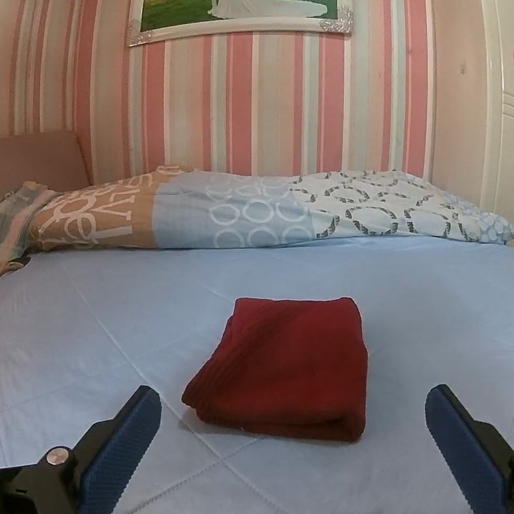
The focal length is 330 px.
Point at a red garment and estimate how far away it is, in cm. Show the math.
Location: (289, 372)
Edges: (204, 364), (367, 370)
Apparent size = √((367 - 204)² + (370 - 364)²) = 163 px
Real size ≈ 19.3 cm
Distance from the camera = focal length · real size / apparent size = 330 · 19.3 / 163 = 39.1 cm
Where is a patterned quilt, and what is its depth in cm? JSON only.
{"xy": [236, 214], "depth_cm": 94.0}
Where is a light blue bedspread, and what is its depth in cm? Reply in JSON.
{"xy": [447, 329], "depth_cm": 55.1}
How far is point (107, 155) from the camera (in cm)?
166.6
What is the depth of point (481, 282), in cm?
73.4
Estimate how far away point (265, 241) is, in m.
0.947
